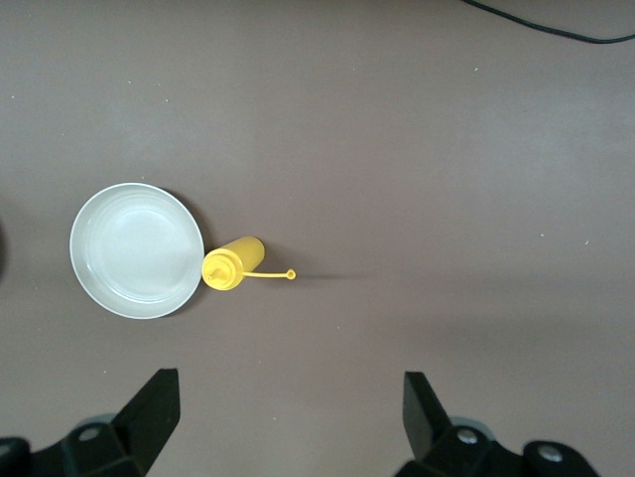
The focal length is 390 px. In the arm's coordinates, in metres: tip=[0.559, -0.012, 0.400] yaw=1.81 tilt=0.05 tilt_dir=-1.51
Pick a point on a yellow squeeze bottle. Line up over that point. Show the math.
Yellow squeeze bottle: at (232, 262)
Going straight down, the gripper lands at: (323, 251)
Error right in the picture ≈ -0.099 m
Error up in the picture ≈ 0.005 m (measured in the arm's xy plane; from this camera angle, the point appears below the landing spot)
Picture right, in the arm's axes = (cos(yaw), sin(yaw)) = (cos(1.81), sin(1.81)) = (-0.237, 0.972)
Picture up, in the arm's axes = (-sin(yaw), cos(yaw)) = (-0.972, -0.237)
Move = error right · picture right + error up · picture up = -0.099 · (-0.237, 0.972) + 0.005 · (-0.972, -0.237) = (0.019, -0.097) m
Target = tip + move = (0.559, -0.012) + (0.019, -0.097) = (0.578, -0.109) m
Length of the move = √(0.019² + (-0.097)²) = 0.099 m
Lined up to begin with (within 0.02 m)? 0.099 ≥ 0.02, so no
